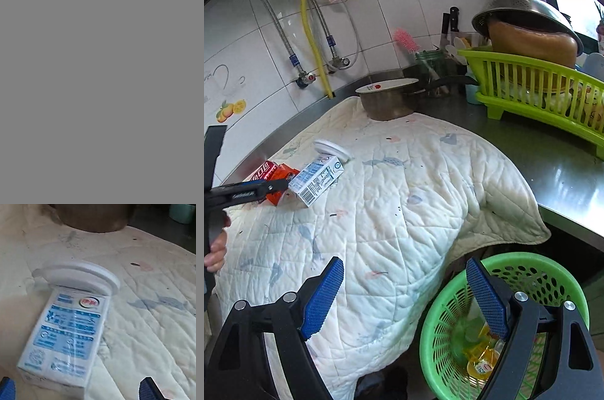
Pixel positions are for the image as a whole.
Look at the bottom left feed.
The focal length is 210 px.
The real-world distance between the pot at column 93, row 206 and the round white lid at column 79, row 275 is approximately 21.9 centimetres.
Taking its longest dimension, the round white lid at column 79, row 275 measures about 8.6 centimetres.
The round white lid at column 79, row 275 is at a depth of 20.4 centimetres.
When the pot at column 93, row 206 and the white quilted cloth at column 160, row 327 are compared by distance to the camera, the closer is the white quilted cloth.
